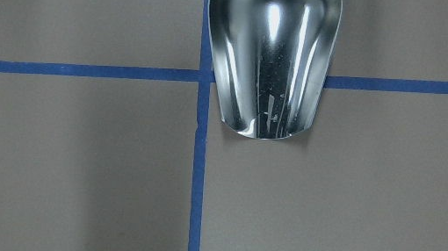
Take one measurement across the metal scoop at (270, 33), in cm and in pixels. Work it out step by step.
True span: about 9.3 cm
Endpoints: (210, 33), (336, 33)
Span in the image = 336 - 210 = 126 px
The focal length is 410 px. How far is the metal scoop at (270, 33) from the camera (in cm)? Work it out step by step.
Depth = focal length * true span / span in the image = 410 * 9.3 / 126 = 30.3 cm
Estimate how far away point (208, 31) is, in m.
0.341
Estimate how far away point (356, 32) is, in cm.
33.1
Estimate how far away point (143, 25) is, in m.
0.345
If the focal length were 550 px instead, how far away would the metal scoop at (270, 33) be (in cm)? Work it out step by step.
Depth = focal length * true span / span in the image = 550 * 9.3 / 126 = 40.6 cm
